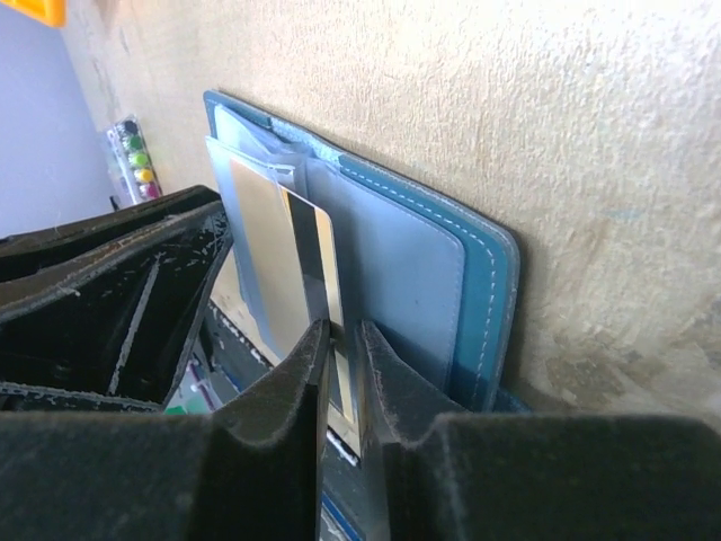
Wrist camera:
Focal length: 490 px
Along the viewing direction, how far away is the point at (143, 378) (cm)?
around 17.9 centimeters

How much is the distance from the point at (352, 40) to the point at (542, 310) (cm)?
around 7.3 centimeters

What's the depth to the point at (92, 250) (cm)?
around 17.5 centimeters

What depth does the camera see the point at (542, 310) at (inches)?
around 3.7 inches

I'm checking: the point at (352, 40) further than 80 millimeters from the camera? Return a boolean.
true

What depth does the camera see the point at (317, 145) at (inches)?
around 5.4 inches

